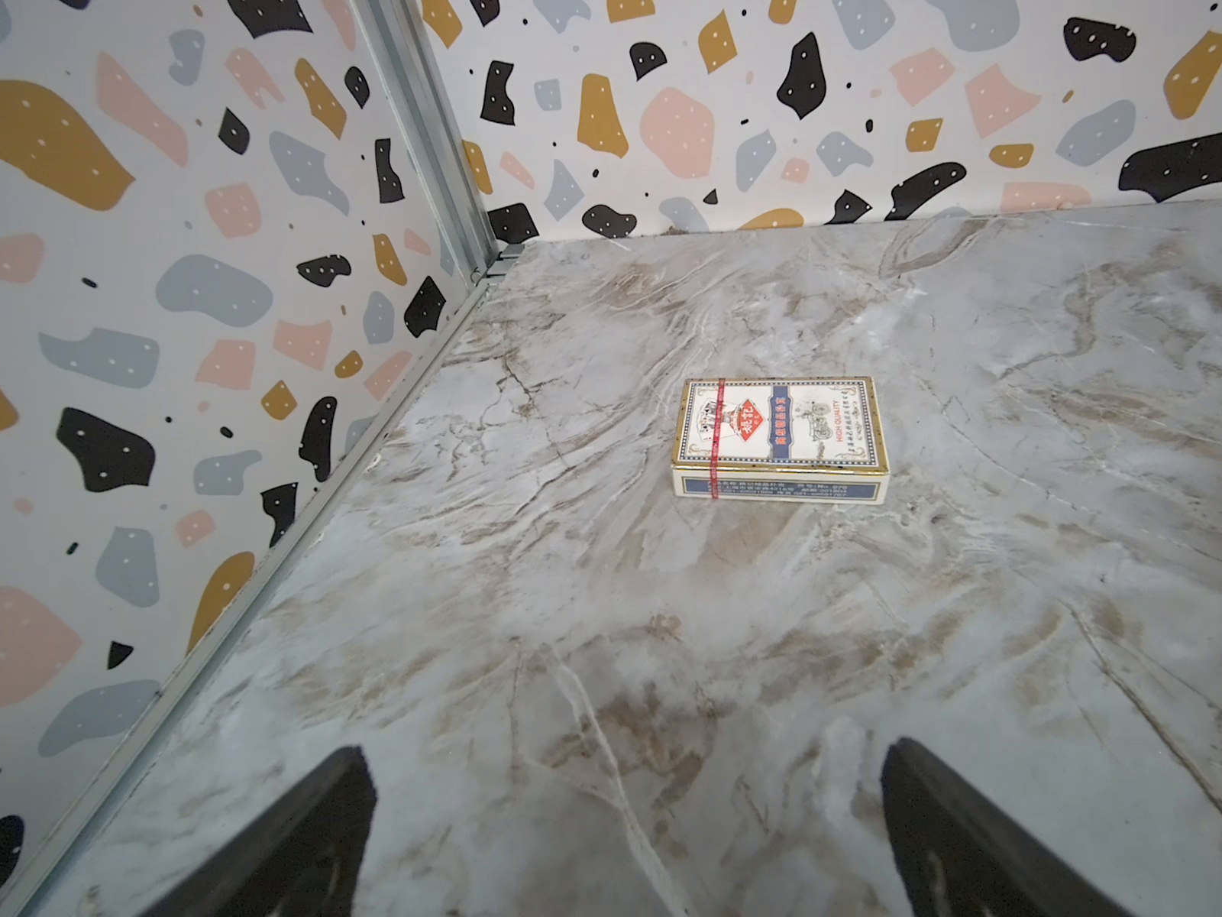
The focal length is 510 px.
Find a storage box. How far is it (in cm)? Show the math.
Location: (770, 437)
Edge pixels: (677, 440), (882, 440)
Apparent size = 882 - 677 = 205 px
Real size ~ 8.5 cm
Depth = focal length * real size / apparent size = 510 * 8.5 / 205 = 21.1 cm
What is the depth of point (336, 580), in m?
0.241
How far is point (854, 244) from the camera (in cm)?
35.5
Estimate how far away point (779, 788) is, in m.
0.156
